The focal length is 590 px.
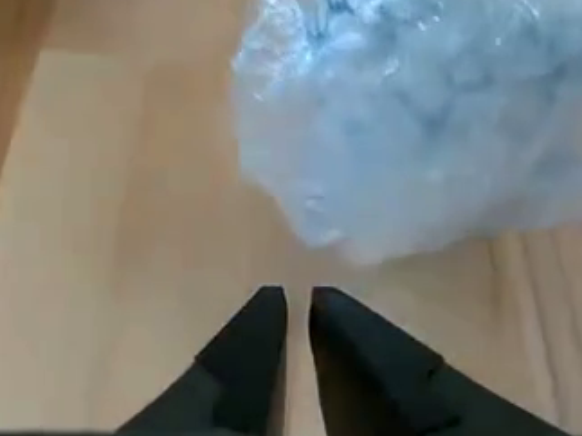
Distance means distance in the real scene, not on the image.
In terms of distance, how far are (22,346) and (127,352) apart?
0.033 m

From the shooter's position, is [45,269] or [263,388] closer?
[263,388]

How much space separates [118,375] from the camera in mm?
176

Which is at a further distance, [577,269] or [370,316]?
[577,269]

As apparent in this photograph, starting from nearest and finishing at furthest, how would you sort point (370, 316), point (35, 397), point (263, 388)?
point (263, 388)
point (370, 316)
point (35, 397)

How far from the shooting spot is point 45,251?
19.2 cm

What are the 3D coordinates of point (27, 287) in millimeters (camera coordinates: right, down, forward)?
(-87, 23, 186)

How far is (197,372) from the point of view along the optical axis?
71 millimetres

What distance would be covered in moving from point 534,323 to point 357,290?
59 mm

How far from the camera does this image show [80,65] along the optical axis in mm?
233

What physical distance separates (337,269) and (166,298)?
58mm

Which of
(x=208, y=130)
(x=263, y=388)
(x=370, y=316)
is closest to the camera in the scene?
(x=263, y=388)

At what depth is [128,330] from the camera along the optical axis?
0.183 meters

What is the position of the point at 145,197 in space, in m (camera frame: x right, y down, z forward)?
(-0.053, -0.007, 0.207)

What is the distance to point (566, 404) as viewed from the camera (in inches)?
7.40

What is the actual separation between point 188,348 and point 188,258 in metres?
0.031

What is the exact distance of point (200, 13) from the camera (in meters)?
0.254

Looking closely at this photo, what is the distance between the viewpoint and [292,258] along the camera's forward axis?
0.201 metres

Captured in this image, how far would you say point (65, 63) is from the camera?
23.3cm

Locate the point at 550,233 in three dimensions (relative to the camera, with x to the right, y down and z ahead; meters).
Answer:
(0.093, 0.005, 0.217)

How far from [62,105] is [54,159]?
0.026 m
